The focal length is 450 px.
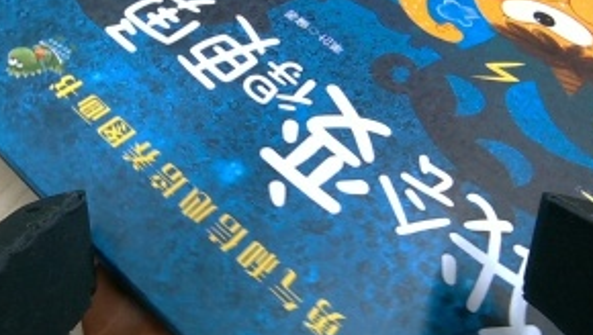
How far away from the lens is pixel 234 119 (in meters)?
0.110

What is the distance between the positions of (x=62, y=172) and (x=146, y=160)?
0.018 meters

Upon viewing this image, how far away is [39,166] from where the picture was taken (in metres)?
0.093

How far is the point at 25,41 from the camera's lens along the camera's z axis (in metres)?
0.114

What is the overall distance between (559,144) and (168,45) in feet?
0.376

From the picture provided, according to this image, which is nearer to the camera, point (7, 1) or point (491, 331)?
point (491, 331)

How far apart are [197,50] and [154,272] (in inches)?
2.67

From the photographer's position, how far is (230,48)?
129 mm

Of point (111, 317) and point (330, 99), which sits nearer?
point (111, 317)

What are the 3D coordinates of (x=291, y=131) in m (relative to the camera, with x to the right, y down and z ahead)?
(-0.001, -0.009, 0.111)

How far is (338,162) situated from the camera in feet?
0.351

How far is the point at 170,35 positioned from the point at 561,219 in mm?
107

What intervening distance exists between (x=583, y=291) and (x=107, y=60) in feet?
0.382

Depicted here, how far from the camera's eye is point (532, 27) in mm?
175

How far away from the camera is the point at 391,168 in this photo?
0.109 m

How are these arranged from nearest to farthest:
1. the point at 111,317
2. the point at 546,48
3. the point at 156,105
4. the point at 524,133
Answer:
1. the point at 111,317
2. the point at 156,105
3. the point at 524,133
4. the point at 546,48

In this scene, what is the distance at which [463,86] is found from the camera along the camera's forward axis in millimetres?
141

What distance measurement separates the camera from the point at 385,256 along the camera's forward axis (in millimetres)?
96

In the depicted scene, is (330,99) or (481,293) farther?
(330,99)

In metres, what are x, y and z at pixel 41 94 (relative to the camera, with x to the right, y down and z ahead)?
(-0.061, -0.017, 0.103)

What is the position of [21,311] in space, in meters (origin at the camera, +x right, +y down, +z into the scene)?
(-0.039, 0.020, 0.060)

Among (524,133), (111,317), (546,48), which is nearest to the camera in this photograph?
(111,317)
